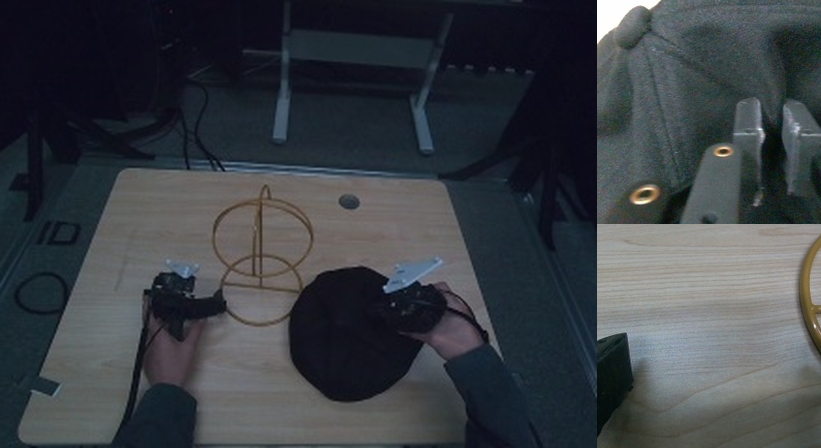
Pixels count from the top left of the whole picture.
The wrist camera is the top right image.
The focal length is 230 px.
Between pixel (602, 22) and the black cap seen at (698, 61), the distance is 17.2 cm.
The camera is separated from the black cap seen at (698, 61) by 11.3 cm.
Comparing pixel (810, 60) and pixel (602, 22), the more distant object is pixel (602, 22).
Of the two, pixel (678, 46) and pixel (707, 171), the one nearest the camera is pixel (707, 171).
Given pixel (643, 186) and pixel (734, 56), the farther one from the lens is pixel (734, 56).
